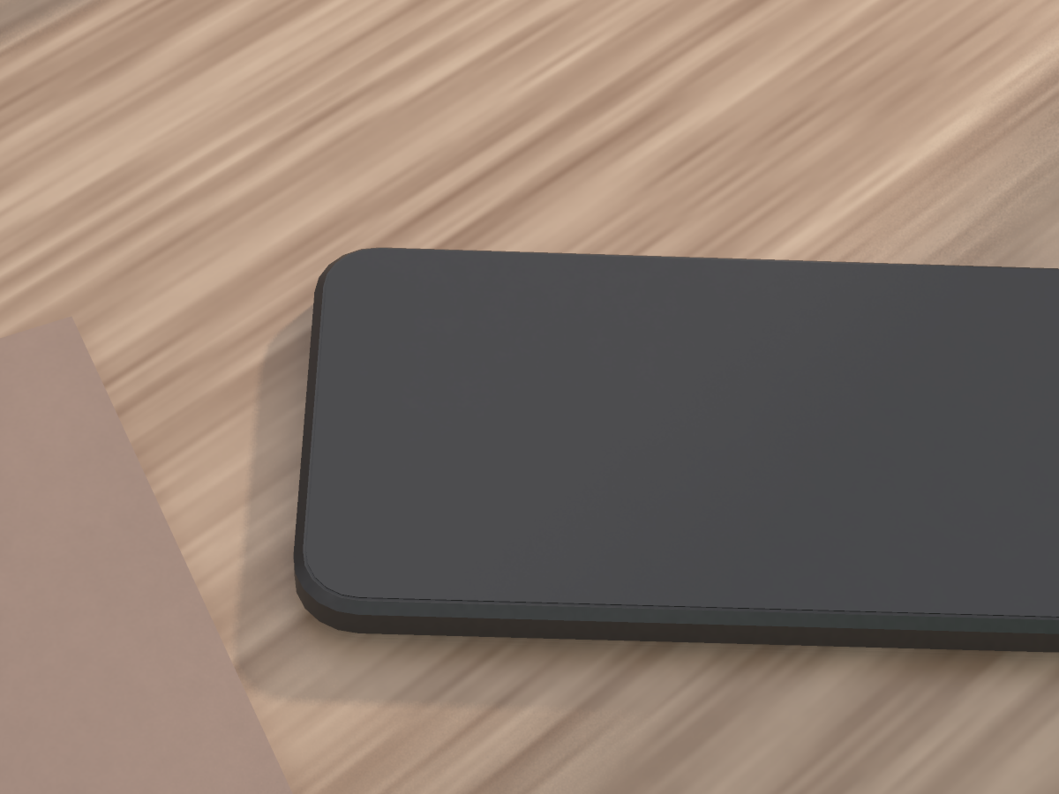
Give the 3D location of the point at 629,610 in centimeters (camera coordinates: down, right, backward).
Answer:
(3.2, 1.5, -38.6)

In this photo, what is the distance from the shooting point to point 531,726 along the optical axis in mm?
382

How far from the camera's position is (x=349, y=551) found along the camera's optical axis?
390 mm

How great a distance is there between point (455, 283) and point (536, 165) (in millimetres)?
39

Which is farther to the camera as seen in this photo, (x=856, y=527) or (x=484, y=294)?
(x=484, y=294)

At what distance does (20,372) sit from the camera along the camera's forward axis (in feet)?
1.367

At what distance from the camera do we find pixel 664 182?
0.453 meters

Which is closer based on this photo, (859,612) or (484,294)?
(859,612)

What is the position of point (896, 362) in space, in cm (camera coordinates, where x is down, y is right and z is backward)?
(-0.6, 6.0, -41.8)

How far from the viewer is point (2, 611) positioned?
387 mm

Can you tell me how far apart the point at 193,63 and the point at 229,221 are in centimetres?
4.0

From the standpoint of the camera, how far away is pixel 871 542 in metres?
0.395

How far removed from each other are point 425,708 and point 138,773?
4.3 cm

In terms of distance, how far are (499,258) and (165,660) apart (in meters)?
0.092

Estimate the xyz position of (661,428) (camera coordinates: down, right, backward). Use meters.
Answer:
(0.005, 0.021, -0.408)

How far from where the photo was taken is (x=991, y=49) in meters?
0.478

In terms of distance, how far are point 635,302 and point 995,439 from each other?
6.3 cm

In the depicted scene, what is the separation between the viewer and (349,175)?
451mm

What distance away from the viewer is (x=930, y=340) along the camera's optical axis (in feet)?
1.383
